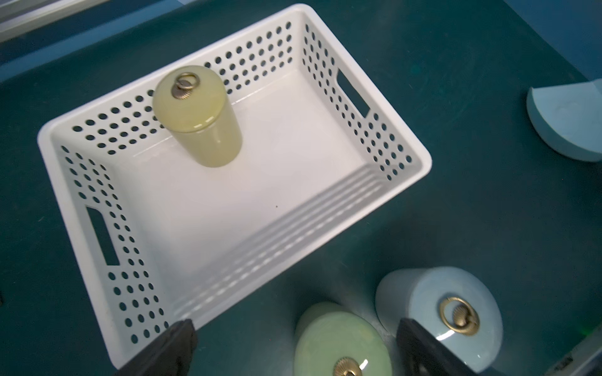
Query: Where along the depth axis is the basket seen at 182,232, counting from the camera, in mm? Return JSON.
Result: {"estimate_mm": 272}
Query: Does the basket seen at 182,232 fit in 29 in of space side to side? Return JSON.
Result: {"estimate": true}
